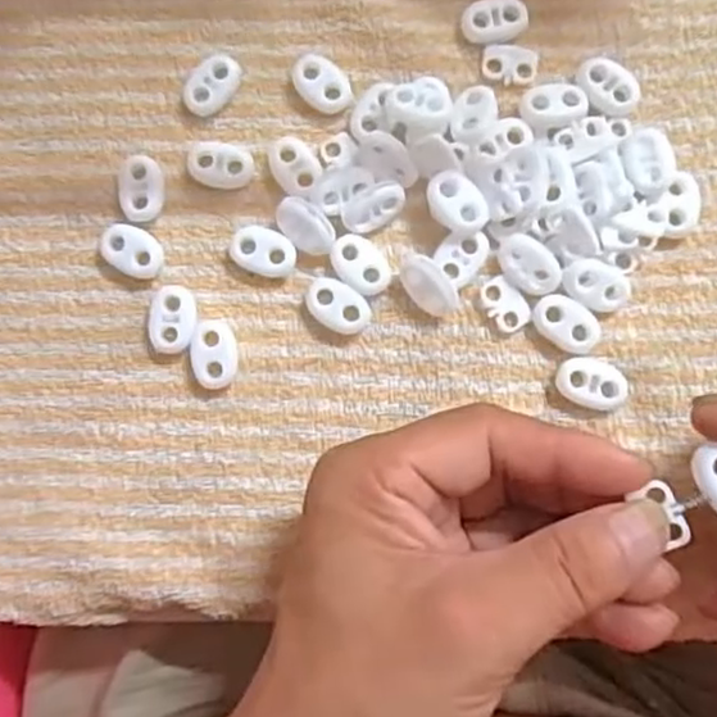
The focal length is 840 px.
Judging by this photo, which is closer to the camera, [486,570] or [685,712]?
[486,570]

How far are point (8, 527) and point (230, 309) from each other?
0.102 m

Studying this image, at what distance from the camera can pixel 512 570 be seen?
0.701 ft

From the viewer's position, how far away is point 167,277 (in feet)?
0.923

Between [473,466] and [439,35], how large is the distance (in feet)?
0.484

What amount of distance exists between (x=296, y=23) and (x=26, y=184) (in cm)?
10.9

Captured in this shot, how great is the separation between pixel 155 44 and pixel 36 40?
0.043m

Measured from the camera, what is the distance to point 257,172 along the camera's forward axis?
0.920 feet

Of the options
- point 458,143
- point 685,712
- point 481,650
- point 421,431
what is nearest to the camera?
point 481,650

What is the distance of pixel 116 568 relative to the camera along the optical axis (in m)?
0.278

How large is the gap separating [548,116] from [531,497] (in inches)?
4.82

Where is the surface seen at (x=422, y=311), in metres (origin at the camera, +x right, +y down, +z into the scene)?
(0.021, -0.016, 0.281)

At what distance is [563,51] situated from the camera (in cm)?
28.4

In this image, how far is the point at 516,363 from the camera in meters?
0.283

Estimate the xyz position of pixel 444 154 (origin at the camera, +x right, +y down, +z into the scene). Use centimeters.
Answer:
(2.8, -6.7, 27.2)

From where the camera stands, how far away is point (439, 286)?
27.2 cm

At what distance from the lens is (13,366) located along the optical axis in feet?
0.923

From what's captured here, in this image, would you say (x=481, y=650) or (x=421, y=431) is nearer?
(x=481, y=650)

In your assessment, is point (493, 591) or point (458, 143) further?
point (458, 143)

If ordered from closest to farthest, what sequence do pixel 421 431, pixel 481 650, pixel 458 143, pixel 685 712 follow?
pixel 481 650 → pixel 421 431 → pixel 458 143 → pixel 685 712

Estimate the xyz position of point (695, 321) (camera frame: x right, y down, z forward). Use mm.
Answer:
(111, -13, 284)

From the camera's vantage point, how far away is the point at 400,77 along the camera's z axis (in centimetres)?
28.2

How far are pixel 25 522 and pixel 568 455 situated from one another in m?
0.175
